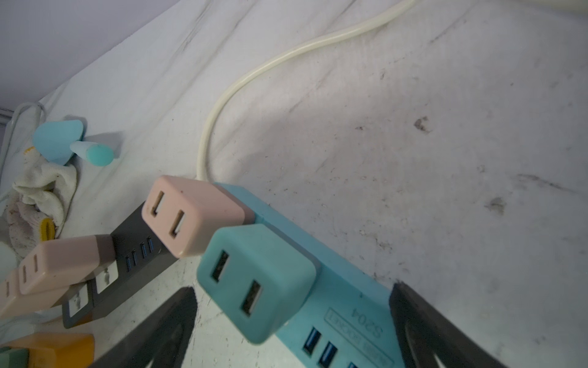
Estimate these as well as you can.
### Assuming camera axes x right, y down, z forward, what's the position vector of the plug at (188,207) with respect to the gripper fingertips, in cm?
(-4.6, -3.7, 0.3)

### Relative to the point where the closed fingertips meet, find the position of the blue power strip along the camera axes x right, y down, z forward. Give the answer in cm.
(2.6, 2.3, 1.0)

